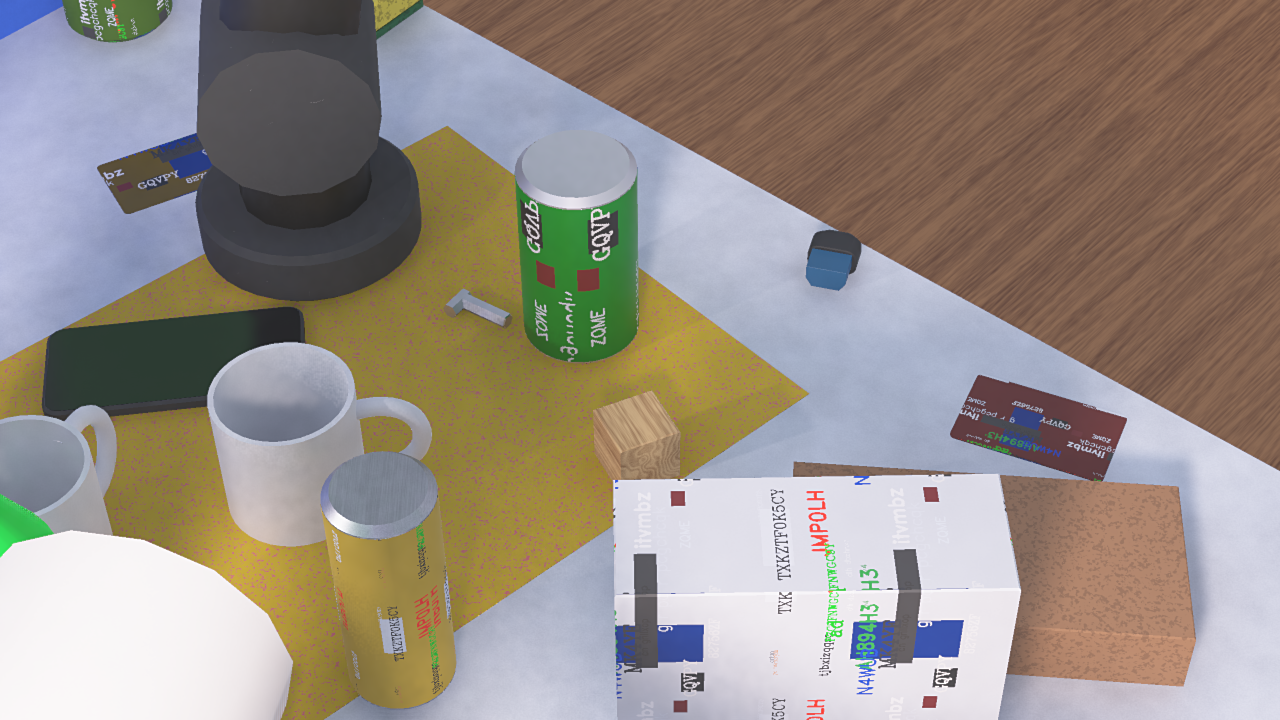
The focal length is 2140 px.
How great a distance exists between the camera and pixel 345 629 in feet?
3.33

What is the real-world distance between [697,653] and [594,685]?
0.20m

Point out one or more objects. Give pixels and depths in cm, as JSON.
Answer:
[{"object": "phone", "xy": [155, 359], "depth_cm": 120.9}]

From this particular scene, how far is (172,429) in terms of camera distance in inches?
46.49

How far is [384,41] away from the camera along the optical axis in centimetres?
144.0

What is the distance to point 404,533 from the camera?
0.95 m

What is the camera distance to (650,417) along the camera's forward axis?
3.728 feet

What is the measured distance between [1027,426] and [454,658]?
34.7 cm

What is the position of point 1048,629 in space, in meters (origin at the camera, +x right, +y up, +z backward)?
(0.196, -0.129, -1.030)

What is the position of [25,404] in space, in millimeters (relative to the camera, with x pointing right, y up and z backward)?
(-343, -25, -1196)

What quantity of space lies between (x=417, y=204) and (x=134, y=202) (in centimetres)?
18.4

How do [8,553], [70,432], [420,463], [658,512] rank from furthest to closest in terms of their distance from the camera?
1. [70,432]
2. [420,463]
3. [658,512]
4. [8,553]

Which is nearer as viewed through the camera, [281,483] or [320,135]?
[281,483]

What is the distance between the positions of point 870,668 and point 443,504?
0.33 metres

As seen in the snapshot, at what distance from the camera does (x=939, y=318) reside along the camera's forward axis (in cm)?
124.1

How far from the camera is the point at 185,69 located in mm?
1420

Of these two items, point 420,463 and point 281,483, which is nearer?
point 420,463

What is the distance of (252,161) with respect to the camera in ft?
3.90
